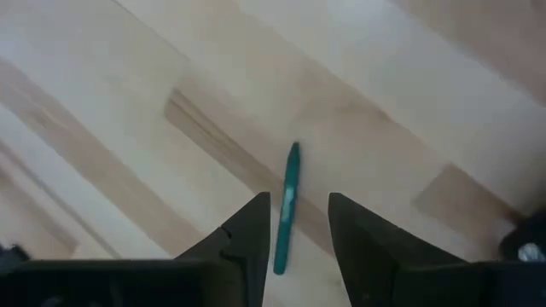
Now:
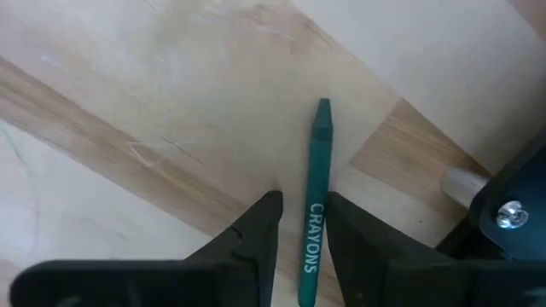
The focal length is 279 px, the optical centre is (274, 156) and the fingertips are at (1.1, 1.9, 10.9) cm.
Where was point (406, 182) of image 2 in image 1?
[456, 222]
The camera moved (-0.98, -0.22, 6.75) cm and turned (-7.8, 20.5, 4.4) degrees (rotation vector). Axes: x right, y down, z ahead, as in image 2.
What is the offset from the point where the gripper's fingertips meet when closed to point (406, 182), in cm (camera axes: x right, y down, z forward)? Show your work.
Same point in image 1: (456, 222)
Lens distortion: small
Without the rotation = (456, 222) rotated by (7.8, -20.5, -4.4) degrees = (337, 168)
Disparity in x = 337 - 406 = -69 px
Pixels from centre = 337 - 274 = 63 px
Depth = (focal length * move right - pixels from centre * move ahead) / disparity = (279 * (-0.98) - 63 * 6.75) / (-69) = (-273.42 - 425.25) / (-69) = -698.67 / (-69) = 10.1 cm
Right of the camera = (x - centre x) * depth / focal length = (406 - 274) * 10.1 / 279 = 4.8 cm
Down from the camera = (y - centre y) * depth / focal length = (182 - 156) * 10.1 / 279 = 0.9 cm
Offset = (right, down, depth) - fingertips = (4.8, 0.9, 10.1) - (1.1, 1.9, 10.9) = (3.7, -1.0, -0.8) cm
Is that point where the fingertips would close? maybe
